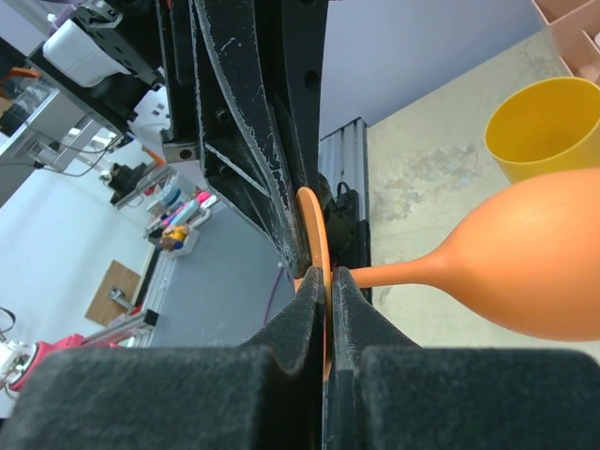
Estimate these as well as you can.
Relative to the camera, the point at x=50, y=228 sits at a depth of 269.5 cm.
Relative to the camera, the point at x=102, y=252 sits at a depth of 292.5 cm.
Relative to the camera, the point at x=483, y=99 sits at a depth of 58.9 cm.
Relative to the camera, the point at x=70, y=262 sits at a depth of 271.4 cm.
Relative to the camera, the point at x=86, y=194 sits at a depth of 301.7 cm.
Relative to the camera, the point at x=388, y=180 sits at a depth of 63.2 cm.
